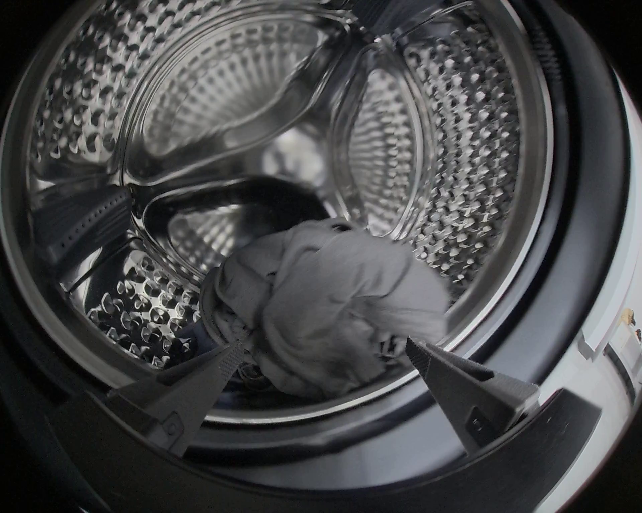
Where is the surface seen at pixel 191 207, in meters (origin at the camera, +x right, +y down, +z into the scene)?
(-0.176, -0.067, 0.199)

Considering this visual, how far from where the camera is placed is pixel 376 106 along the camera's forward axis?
20.0 centimetres

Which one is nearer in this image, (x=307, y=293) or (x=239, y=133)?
(x=307, y=293)

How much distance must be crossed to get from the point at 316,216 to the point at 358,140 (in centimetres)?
12.0

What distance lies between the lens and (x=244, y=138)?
166 millimetres

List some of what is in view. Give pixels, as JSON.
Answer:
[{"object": "steel drum", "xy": [429, 146]}]

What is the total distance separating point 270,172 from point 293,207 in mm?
53

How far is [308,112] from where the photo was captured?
16.5 centimetres

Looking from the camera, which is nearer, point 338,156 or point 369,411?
point 369,411

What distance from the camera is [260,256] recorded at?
110mm

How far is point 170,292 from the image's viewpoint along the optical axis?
19.3 centimetres

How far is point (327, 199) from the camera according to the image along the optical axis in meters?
0.226

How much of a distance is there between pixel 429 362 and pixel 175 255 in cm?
30.4

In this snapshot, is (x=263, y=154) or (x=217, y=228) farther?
(x=217, y=228)

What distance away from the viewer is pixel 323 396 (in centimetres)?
9.8

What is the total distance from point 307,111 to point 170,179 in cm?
19.2

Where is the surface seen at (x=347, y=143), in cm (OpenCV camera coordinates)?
(3.6, -14.6, 19.7)

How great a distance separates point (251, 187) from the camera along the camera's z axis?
0.660 feet
